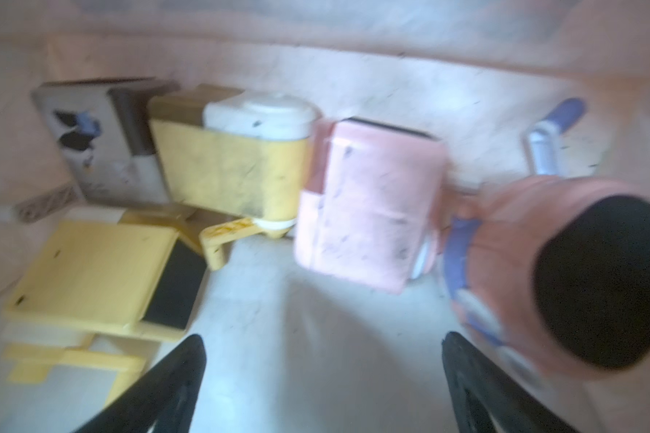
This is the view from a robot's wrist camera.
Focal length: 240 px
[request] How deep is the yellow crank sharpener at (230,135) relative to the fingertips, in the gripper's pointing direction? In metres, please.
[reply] 0.065 metres.
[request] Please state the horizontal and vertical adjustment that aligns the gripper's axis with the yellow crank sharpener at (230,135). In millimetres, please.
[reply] Left: 48 millimetres and up: 65 millimetres.
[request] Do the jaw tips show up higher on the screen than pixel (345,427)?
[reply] Yes.
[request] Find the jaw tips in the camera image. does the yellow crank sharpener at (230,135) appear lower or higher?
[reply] Higher.
